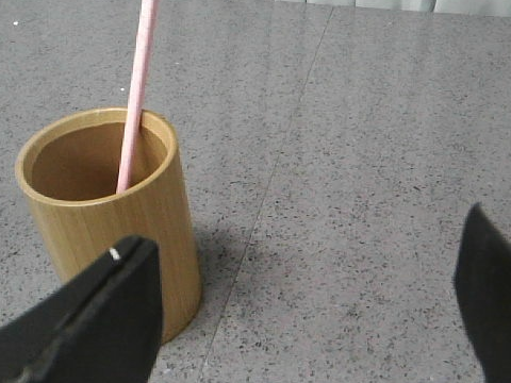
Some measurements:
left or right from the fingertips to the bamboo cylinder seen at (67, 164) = left
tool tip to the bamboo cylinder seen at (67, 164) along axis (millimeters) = 183
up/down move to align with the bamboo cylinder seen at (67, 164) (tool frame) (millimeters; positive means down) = 59
